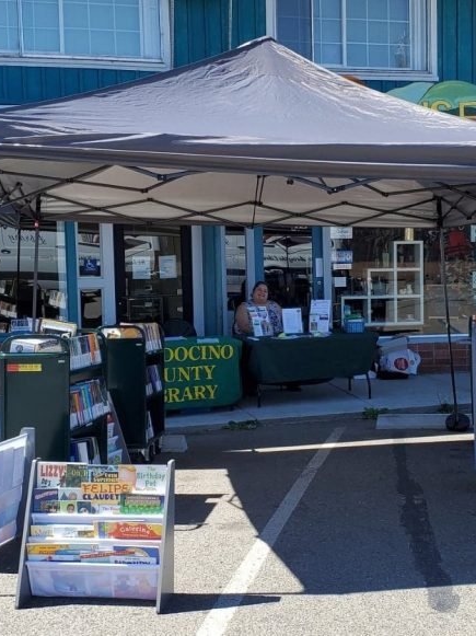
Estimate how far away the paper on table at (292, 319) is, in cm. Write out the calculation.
Edge pixels: (292, 307), (292, 334)
Physical size ~ 30.6 cm
Size in pixels = 334 - 307 = 27 px
Focal length ~ 910 px
Depth = focal length * physical size / size in pixels = 910 * 30.6 / 27 = 1031.3 cm
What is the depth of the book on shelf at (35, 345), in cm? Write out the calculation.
Edge pixels: (9, 345), (61, 345)
Physical size ~ 35.7 cm
Size in pixels = 61 - 9 = 52 px
Depth = focal length * physical size / size in pixels = 910 * 35.7 / 52 = 624.8 cm
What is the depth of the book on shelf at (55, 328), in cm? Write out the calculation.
Edge pixels: (39, 325), (77, 330)
Physical size ~ 31.0 cm
Size in pixels = sqrt((77 - 39)**2 + (330 - 325)**2) = 38 px
Depth = focal length * physical size / size in pixels = 910 * 31.0 / 38 = 742.4 cm
